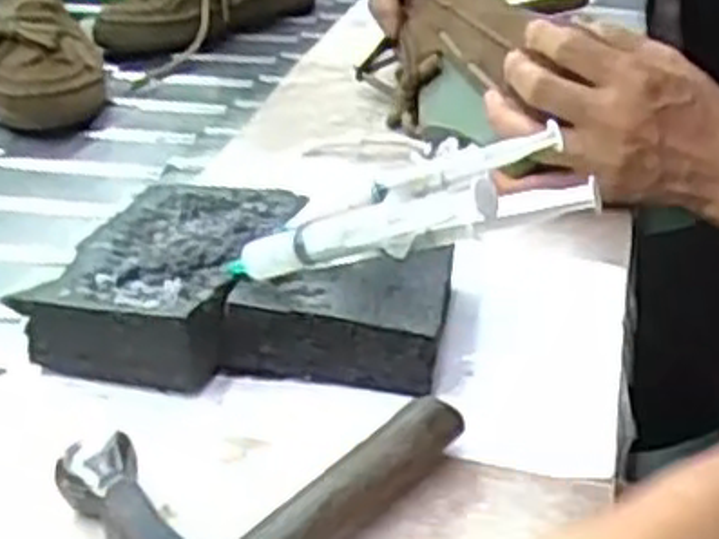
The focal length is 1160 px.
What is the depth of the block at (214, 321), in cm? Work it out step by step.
Edges: (3, 299), (448, 304)
Physical size: about 19.8 cm
Size in pixels = sqrt((448 - 3)^2 + (304 - 299)^2) = 445 px
Distance = focal length * physical size / size in pixels = 1160 * 19.8 / 445 = 51.6 cm
